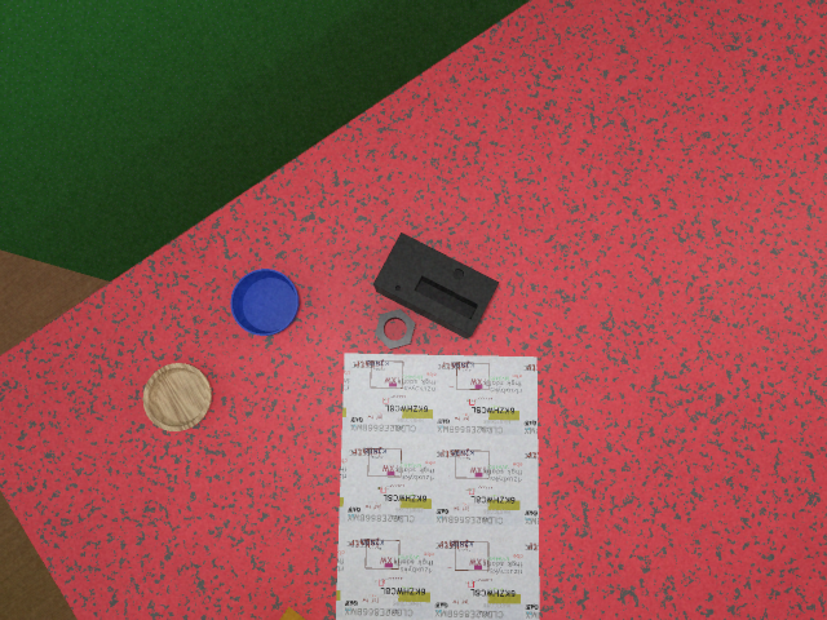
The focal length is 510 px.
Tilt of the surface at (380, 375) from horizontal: 0 degrees
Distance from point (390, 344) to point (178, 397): 23.6 cm
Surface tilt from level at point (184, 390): 0 degrees
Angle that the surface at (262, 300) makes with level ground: 0 degrees
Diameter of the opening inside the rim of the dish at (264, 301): 6.8 cm
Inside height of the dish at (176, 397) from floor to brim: 1.2 cm
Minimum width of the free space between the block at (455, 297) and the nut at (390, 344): 0.6 cm
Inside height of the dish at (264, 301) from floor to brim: 2.1 cm
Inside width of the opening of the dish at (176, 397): 6.2 cm
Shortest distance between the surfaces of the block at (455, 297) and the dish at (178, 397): 20.2 cm
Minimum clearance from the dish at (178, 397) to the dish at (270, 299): 6.4 cm
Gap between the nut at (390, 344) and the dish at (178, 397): 18.3 cm
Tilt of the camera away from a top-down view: 7 degrees
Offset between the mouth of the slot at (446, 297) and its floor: 3.1 cm
